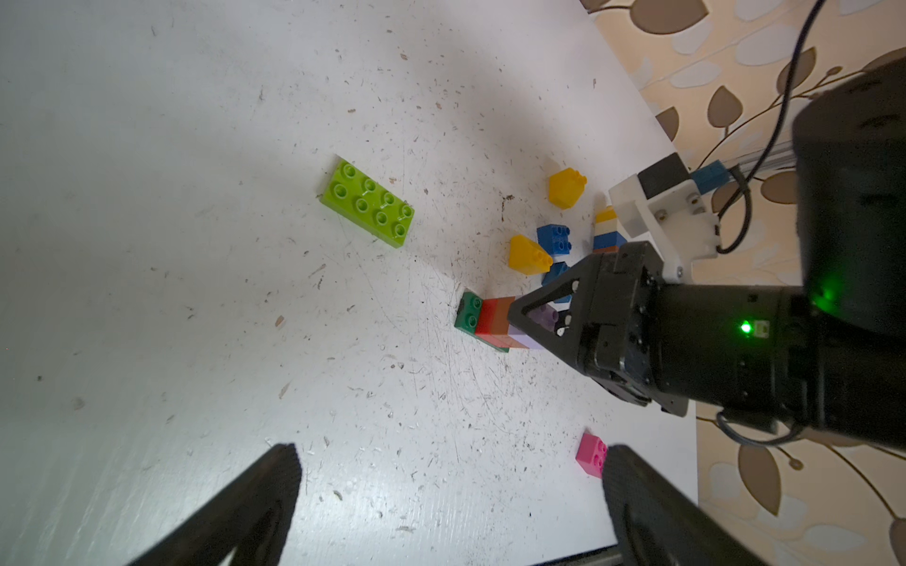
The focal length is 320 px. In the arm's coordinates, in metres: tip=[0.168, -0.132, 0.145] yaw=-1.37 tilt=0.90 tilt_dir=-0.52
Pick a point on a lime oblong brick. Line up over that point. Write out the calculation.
Lime oblong brick: at (354, 195)
Where the gripper would land: (313, 399)
Offset right in the image ≈ 0.016 m
Offset up in the image ≈ 0.127 m
Image right, in the arm's axes = (cos(yaw), sin(yaw)) = (cos(-1.37), sin(-1.37)) = (0.199, -0.980)
Image up, in the arm's axes = (-sin(yaw), cos(yaw)) = (0.980, 0.199)
Move = offset right · image right + offset up · image up = 0.016 · (0.199, -0.980) + 0.127 · (0.980, 0.199) = (0.128, 0.010) m
Target = tip + move = (0.168, -0.132) + (0.128, 0.010) = (0.296, -0.122) m
Distance to move = √(0.128² + 0.010²) = 0.128 m
Lined up already (within 0.02 m)? 0.128 ≥ 0.02, so no
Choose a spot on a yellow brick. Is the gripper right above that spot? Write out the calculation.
Yellow brick: at (530, 260)
Where the gripper would land: (313, 399)
Offset right in the image ≈ 0.189 m
Offset up in the image ≈ 0.105 m
Image right, in the arm's axes = (cos(yaw), sin(yaw)) = (cos(-1.37), sin(-1.37)) = (0.199, -0.980)
Image up, in the arm's axes = (-sin(yaw), cos(yaw)) = (0.980, 0.199)
Move = offset right · image right + offset up · image up = 0.189 · (0.199, -0.980) + 0.105 · (0.980, 0.199) = (0.141, -0.164) m
Target = tip + move = (0.168, -0.132) + (0.141, -0.164) = (0.309, -0.296) m
Distance to move = √(0.141² + (-0.164)²) = 0.216 m
Lined up (within 0.02 m)? 0.216 ≥ 0.02, so no
